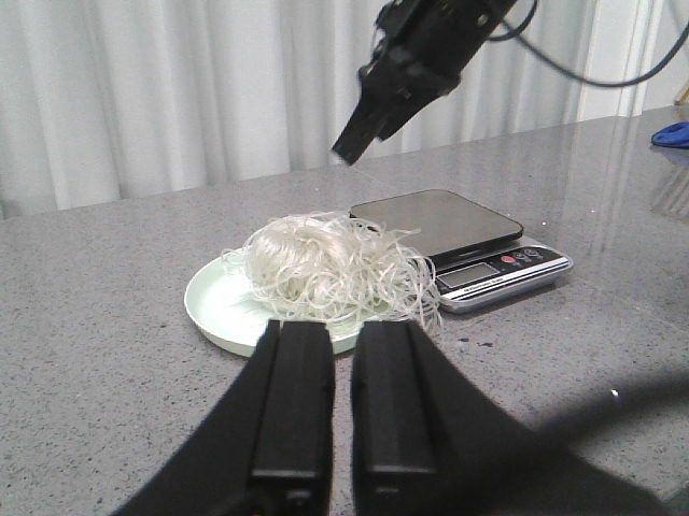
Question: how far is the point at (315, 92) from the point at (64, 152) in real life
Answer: Looks like 14.6 in.

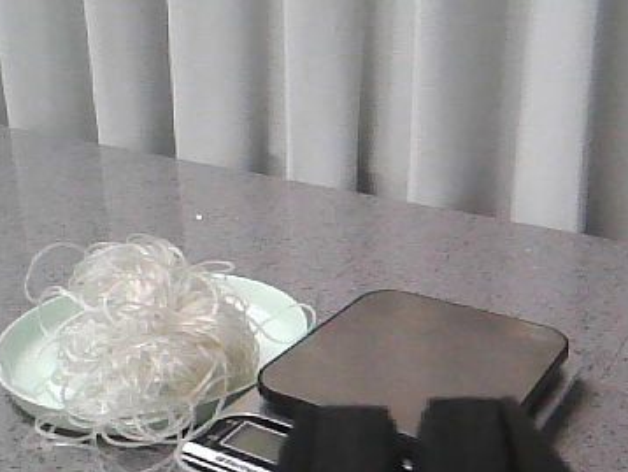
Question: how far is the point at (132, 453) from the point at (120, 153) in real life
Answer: Looks like 22.0 in.

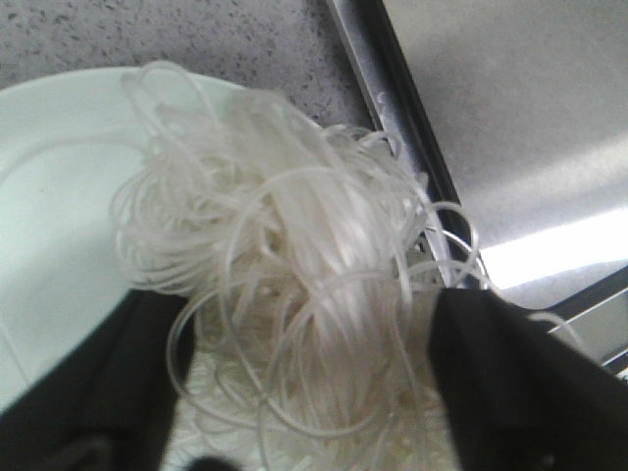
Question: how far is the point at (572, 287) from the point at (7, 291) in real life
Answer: Looks like 7.6 in.

